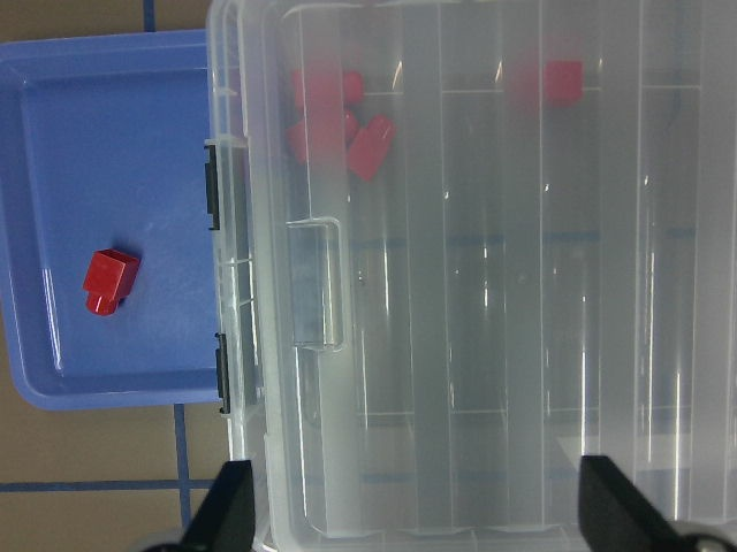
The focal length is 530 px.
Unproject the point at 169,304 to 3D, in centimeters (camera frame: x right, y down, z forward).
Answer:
(-19.6, 2.5, 52.0)

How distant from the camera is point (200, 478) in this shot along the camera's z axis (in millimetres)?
542

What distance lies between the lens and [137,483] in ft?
1.782

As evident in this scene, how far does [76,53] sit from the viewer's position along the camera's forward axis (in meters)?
0.480

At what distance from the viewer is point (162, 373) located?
1.727ft

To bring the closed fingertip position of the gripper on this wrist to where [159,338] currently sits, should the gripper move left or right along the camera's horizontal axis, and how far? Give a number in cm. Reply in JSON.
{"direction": "left", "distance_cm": 22.0}

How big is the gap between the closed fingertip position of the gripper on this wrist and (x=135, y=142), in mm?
454

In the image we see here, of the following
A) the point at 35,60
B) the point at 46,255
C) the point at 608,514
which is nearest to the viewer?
the point at 608,514

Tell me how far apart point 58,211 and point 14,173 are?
48 mm

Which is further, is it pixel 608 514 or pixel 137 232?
pixel 137 232

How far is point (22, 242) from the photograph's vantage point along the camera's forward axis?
49.7 centimetres

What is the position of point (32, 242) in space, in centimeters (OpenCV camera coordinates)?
(-32.2, -3.4, 50.7)

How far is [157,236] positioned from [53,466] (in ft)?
0.860

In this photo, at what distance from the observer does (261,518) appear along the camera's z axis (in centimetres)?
36.6

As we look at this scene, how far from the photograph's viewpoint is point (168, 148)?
50.3 centimetres

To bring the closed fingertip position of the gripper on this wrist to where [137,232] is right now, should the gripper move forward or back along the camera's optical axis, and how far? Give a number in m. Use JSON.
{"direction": "forward", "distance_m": 0.352}

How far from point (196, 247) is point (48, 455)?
0.869 ft

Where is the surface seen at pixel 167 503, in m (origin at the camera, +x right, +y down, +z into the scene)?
(-0.209, 0.230, 0.545)

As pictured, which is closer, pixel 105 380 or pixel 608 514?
pixel 608 514

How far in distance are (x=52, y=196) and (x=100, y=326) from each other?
0.433 feet

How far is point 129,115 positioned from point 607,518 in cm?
51.2

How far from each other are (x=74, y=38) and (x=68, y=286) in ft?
0.753

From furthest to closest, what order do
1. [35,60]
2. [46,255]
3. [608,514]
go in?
[46,255] > [35,60] > [608,514]

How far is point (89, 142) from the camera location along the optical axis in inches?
19.76

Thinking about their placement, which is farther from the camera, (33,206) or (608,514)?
(33,206)

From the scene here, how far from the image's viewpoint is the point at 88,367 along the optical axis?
527 mm

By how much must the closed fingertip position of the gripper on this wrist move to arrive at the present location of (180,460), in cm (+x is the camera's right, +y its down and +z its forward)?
(-20.6, 12.7, 37.9)
